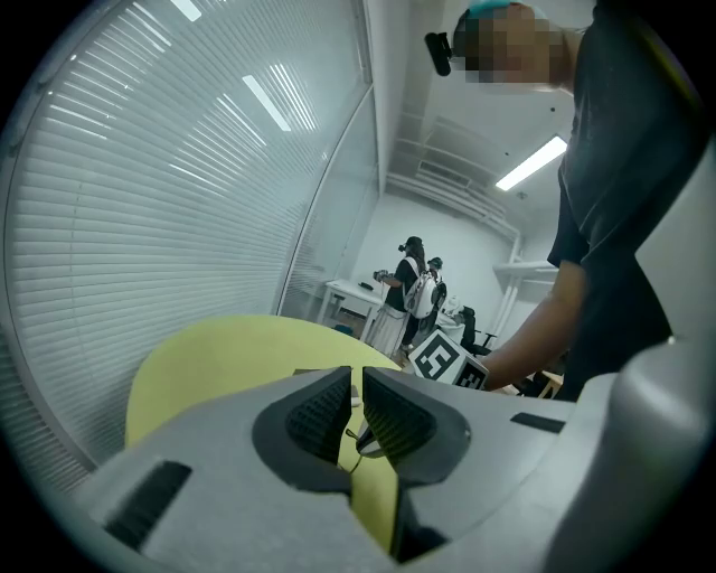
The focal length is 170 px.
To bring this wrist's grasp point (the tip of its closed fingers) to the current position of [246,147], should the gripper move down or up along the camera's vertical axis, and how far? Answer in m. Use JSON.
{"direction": "up", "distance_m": 0.495}

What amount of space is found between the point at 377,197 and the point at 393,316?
7.313 ft

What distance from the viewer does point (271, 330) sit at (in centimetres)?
57.1

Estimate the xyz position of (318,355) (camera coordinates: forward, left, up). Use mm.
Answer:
(537, 134, -239)

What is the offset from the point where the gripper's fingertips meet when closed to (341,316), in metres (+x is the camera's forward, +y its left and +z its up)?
(3.017, 0.311, -0.540)

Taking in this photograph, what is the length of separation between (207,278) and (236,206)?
0.264 m

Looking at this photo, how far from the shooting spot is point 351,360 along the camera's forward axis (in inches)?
22.65

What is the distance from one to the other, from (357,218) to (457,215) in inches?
83.86

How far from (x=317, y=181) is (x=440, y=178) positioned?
2.462m

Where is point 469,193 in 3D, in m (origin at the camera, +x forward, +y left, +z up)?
(2.421, -1.945, 1.603)

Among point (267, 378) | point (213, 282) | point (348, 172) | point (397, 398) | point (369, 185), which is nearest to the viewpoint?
point (397, 398)

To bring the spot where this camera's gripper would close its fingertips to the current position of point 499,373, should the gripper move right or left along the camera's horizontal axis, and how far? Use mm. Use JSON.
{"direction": "right", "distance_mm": 211}

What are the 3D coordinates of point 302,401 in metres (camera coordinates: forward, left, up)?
(0.065, 0.025, -0.052)

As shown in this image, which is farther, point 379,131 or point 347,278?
point 347,278

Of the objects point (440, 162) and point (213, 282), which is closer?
point (213, 282)

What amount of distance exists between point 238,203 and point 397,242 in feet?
9.258

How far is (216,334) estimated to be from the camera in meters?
0.411

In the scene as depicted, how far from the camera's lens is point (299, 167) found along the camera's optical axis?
68.9 cm

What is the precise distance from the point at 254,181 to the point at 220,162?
0.161 meters

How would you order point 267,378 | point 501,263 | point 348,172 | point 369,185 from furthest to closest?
point 501,263
point 369,185
point 348,172
point 267,378

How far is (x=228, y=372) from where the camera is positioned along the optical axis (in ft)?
1.023

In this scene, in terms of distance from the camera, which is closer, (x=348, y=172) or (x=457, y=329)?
(x=348, y=172)

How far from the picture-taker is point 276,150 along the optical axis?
1.687 feet

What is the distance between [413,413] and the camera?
6.0cm

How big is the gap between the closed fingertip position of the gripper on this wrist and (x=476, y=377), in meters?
0.146

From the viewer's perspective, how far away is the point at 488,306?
9.360 feet

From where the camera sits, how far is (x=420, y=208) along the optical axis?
2.938m
